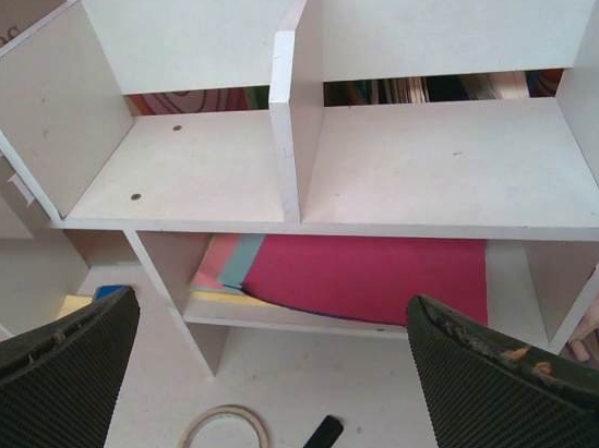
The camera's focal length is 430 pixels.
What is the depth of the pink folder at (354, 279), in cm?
37.8
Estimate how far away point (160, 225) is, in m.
0.31
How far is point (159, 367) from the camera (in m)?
0.51
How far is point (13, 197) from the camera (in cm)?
29.6
